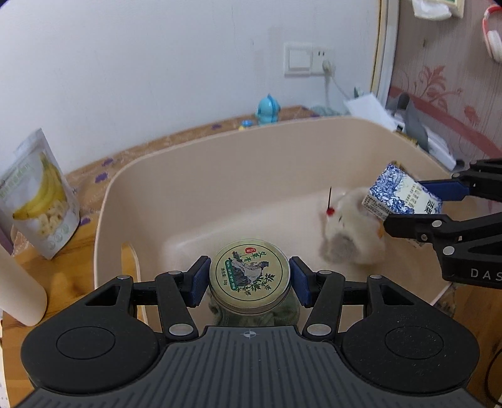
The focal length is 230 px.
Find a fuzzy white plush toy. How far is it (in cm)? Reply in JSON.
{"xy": [351, 229], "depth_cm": 22.3}
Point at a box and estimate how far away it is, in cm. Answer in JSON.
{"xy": [400, 196], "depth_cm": 14.9}
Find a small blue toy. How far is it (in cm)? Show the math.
Position in the image: (268, 110)
Endpoints: (255, 111), (280, 107)
Size in pixels = sqrt((280 - 255)^2 + (111 - 107)^2) = 25 px
True size ≈ 5.2 cm
Distance from the camera = focal length * true size / size in pixels = 230 * 5.2 / 25 = 47.8 cm
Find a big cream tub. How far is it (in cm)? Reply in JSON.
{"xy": [220, 147], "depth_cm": 21.6}
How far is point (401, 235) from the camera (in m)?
0.142
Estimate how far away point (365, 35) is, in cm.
52.9
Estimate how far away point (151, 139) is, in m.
0.468
